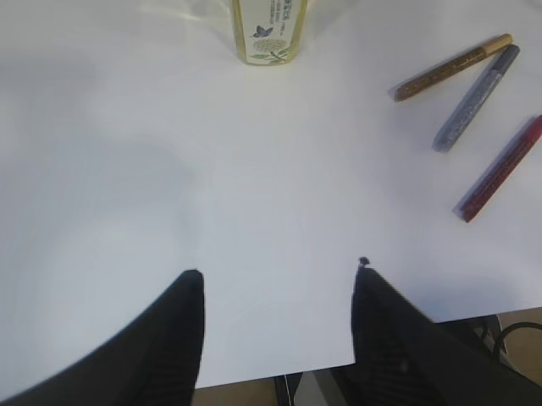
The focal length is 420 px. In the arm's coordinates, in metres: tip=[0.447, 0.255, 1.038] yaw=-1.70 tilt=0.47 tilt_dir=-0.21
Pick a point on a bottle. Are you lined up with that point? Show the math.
Bottle: pixel (268, 25)
Going straight down, the gripper lands at: (262, 253)
Error right in the picture ≈ 0.001 m
Error up in the picture ≈ 0.180 m
Picture right, in the arm's axes = (cos(yaw), sin(yaw)) = (cos(-1.70), sin(-1.70)) = (-0.129, -0.992)
Picture up, in the arm's axes = (-sin(yaw), cos(yaw)) = (0.992, -0.129)
Move = error right × picture right + error up × picture up = 0.001 × (-0.129, -0.992) + 0.180 × (0.992, -0.129) = (0.178, -0.024) m
Target = tip + move = (0.447, 0.255) + (0.178, -0.024) = (0.625, 0.231) m
Length of the move = √(0.178² + (-0.024)²) = 0.180 m
Lined up (within 0.02 m)? 0.180 ≥ 0.02, so no
